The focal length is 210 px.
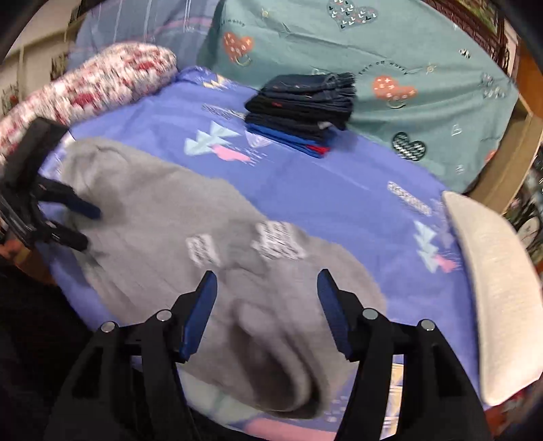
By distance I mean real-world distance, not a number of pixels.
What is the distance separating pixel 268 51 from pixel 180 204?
67.9cm

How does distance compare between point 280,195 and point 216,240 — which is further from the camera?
point 280,195

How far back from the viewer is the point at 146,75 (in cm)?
52.9

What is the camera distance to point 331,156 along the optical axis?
527mm

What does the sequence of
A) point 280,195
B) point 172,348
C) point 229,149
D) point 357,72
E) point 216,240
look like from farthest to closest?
point 357,72, point 229,149, point 280,195, point 216,240, point 172,348

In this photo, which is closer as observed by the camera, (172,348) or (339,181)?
(172,348)

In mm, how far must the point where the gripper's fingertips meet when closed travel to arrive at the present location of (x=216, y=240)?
135

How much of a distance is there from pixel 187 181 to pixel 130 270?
15.6 centimetres

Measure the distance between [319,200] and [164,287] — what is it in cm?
32.3

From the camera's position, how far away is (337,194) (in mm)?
439

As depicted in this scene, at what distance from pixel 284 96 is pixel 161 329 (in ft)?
1.721

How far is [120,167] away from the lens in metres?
0.264

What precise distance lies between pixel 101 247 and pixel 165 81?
0.776m

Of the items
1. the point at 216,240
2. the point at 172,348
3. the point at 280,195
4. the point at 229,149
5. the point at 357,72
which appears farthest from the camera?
the point at 357,72

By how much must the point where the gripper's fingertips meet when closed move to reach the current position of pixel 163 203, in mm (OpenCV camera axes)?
(-150, -63, 139)

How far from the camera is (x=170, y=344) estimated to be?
0.198 feet

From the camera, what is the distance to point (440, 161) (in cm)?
58.9

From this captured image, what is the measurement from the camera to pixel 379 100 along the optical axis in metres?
0.557

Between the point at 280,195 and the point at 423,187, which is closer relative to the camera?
the point at 280,195

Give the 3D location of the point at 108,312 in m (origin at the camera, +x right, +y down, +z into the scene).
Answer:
(-0.169, 0.096, 0.156)

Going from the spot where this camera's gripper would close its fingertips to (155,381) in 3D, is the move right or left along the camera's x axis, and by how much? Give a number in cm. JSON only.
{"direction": "left", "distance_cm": 3.5}

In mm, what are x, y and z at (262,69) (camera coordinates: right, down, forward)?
(-22, -573, 638)

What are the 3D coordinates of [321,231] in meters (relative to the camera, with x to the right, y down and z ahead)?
(0.091, 0.016, 0.351)

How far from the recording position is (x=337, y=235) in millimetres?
353

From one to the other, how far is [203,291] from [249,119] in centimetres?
51.2

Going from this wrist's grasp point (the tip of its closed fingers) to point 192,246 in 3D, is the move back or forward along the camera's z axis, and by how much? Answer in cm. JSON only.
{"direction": "forward", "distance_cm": 10.8}

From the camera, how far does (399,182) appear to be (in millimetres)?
540
